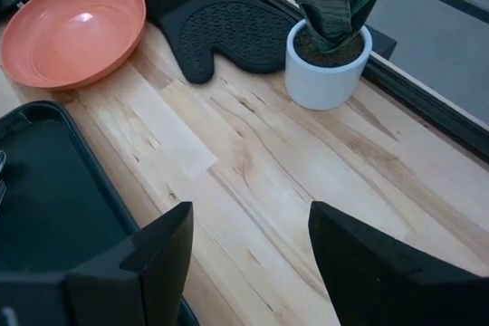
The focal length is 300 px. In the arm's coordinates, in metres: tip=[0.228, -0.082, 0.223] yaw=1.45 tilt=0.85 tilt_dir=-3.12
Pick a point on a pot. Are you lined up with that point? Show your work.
Pot: pixel (322, 80)
Spot straight below the gripper: (267, 282)
Error right in the image ≈ 0.080 m
Error up in the image ≈ 0.210 m
Image right, in the arm's axes = (cos(yaw), sin(yaw)) = (cos(1.45), sin(1.45)) = (0.121, 0.993)
Image up, in the arm's axes = (-sin(yaw), cos(yaw)) = (-0.993, 0.121)
Move = error right × image right + error up × image up = 0.080 × (0.121, 0.993) + 0.210 × (-0.993, 0.121) = (-0.199, 0.105) m
Goal = tip + move = (0.228, -0.082) + (-0.199, 0.105) = (0.029, 0.023) m
Distance to move = √((-0.199)² + 0.105²) = 0.225 m
Lined up (within 0.02 m)? 0.225 ≥ 0.02, so no
